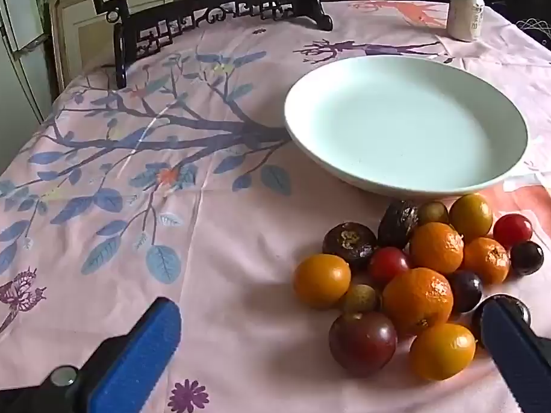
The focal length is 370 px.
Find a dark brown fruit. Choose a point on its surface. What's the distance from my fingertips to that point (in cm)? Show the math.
Where the fingertips would meet: pixel (328, 289), depth ~ 13.1 cm
Dark brown fruit: pixel (360, 339), depth ~ 19.6 cm
Forward = object depth - fingertip depth = 19.6 - 13.1 = 6.5 cm
Right of the fingertips ~ 1.8 cm
Down from the fingertips ~ 4.7 cm
Straight-line distance = sqrt(forward**2 + right**2 + down**2) = sqrt(6.5**2 + 1.8**2 + 4.7**2) = 8.2 cm
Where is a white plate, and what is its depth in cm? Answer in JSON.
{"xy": [394, 125], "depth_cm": 38.9}
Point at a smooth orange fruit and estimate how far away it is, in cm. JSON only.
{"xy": [434, 244], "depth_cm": 24.4}
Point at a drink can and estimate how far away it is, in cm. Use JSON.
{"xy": [464, 24], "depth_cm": 58.0}
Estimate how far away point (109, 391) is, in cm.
6.5
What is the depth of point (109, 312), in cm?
23.3
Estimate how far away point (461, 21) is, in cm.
57.9
